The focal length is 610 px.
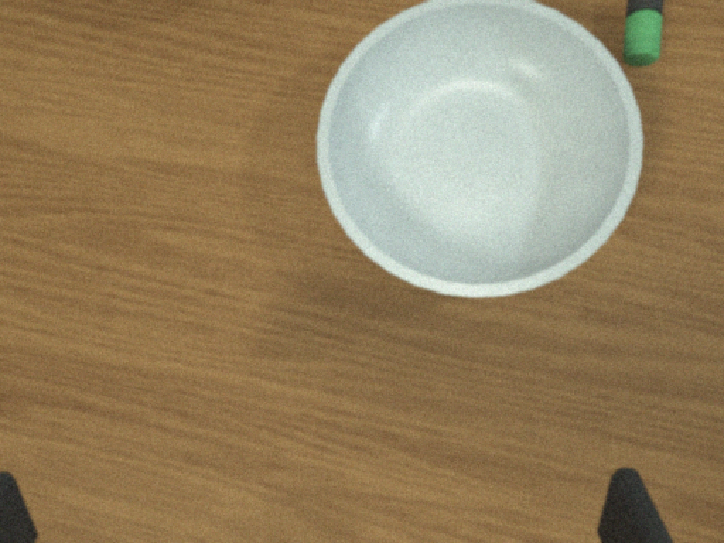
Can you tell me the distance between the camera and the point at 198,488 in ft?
0.544

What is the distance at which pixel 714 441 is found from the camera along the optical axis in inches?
6.14

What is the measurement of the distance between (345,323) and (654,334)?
0.271 feet

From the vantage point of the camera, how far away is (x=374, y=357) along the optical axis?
0.551 feet

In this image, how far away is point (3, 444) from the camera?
17.3 cm

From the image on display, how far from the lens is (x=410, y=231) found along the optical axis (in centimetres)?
16.8

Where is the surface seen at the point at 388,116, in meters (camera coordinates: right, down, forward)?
(0.007, -0.044, 0.175)

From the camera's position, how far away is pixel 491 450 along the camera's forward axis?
16.1 centimetres

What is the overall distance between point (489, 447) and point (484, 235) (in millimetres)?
57

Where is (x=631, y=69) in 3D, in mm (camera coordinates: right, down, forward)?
(78, -58, 176)

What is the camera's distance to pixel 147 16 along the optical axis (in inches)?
7.66

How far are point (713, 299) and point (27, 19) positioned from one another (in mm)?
224

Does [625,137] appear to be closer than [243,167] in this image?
Yes

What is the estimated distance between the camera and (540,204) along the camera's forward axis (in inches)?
6.57

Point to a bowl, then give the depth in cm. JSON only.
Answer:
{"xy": [480, 146], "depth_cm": 17.2}

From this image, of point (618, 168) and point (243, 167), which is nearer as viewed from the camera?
point (618, 168)

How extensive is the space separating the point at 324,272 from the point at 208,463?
0.061 metres
